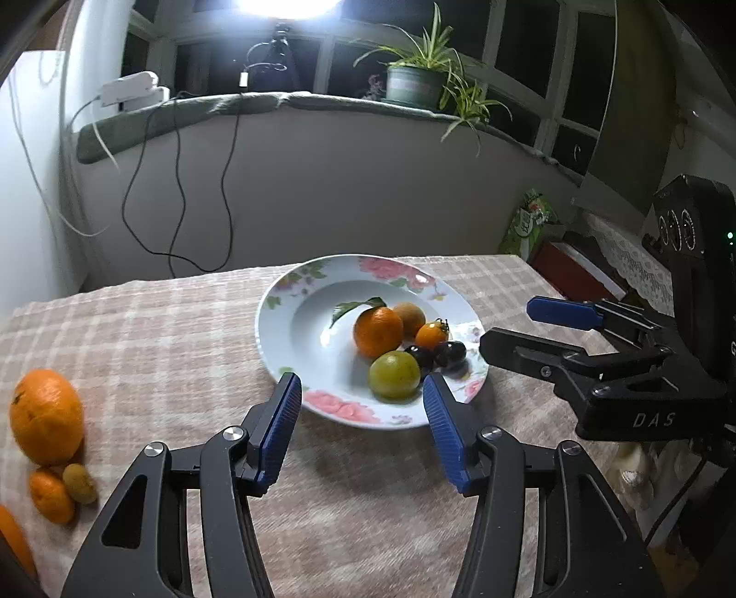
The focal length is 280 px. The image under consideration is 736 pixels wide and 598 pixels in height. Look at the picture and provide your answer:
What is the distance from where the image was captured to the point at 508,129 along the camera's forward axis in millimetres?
1348

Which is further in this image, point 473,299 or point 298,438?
point 473,299

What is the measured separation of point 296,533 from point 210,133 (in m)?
0.53

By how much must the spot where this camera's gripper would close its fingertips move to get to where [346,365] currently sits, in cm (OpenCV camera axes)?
(-1.2, 0.8, 7.4)

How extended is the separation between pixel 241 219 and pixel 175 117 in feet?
0.81

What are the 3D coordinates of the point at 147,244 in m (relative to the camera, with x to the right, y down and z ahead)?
(-0.415, -0.119, 0.421)

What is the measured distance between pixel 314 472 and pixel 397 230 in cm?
59.9

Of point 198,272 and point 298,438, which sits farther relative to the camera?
point 198,272

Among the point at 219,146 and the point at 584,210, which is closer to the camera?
the point at 219,146

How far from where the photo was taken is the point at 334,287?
251 millimetres

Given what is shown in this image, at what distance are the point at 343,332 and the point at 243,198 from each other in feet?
1.29

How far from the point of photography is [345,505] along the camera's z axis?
0.428 ft

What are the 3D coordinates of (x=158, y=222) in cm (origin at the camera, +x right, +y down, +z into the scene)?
(-37.9, -15.6, 40.7)

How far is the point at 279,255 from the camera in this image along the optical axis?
23.22 inches

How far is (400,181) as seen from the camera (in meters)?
0.58

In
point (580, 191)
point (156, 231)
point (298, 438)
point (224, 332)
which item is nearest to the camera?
point (298, 438)

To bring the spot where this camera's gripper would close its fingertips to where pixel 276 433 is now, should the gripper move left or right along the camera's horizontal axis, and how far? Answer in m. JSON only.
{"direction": "left", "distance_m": 0.027}

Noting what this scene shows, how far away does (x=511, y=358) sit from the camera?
0.12m

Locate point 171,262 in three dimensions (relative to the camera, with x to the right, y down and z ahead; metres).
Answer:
(-0.381, -0.088, 0.465)

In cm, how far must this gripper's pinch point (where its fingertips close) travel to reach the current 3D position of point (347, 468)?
6.5

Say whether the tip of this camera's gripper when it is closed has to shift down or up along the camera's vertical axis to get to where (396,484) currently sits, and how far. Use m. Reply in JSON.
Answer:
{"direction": "down", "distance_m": 0.071}

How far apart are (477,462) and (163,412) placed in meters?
0.19

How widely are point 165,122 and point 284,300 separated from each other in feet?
1.37

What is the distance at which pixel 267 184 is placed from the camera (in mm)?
476

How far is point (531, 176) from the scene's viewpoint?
0.69 metres

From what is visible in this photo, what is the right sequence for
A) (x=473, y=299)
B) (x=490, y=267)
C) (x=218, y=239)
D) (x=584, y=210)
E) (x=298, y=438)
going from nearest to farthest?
(x=298, y=438), (x=473, y=299), (x=490, y=267), (x=218, y=239), (x=584, y=210)

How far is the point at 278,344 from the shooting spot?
7.21 inches
